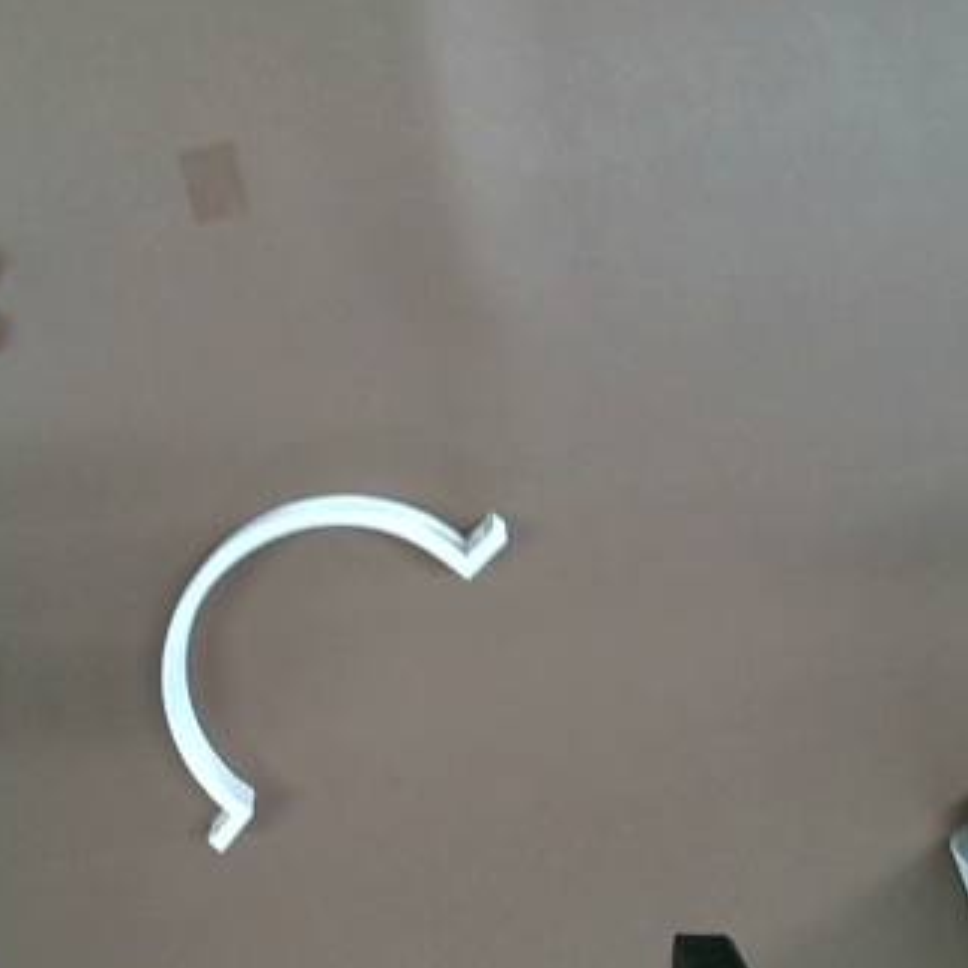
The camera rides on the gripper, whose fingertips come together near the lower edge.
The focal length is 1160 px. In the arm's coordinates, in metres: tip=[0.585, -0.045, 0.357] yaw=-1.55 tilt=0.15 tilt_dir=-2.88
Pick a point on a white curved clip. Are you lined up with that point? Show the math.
White curved clip: pixel (336, 512)
Going straight down, the gripper lands at: (355, 478)
Offset right in the image ≈ -0.008 m
Offset up in the image ≈ -0.013 m
Image right, in the arm's axes = (cos(yaw), sin(yaw)) = (cos(-1.55), sin(-1.55)) = (0.021, -1.000)
Image up, in the arm's axes = (-sin(yaw), cos(yaw)) = (1.000, 0.021)
Move = offset right * image right + offset up * image up = -0.008 * (0.021, -1.000) + (-0.013) * (1.000, 0.021) = (-0.013, 0.008) m
Target = tip + move = (0.585, -0.045) + (-0.013, 0.008) = (0.572, -0.037) m
Length of the move = sqrt((-0.013)^2 + 0.008^2) = 0.015 m
Lined up (within 0.02 m)? 0.015 < 0.02, so yes
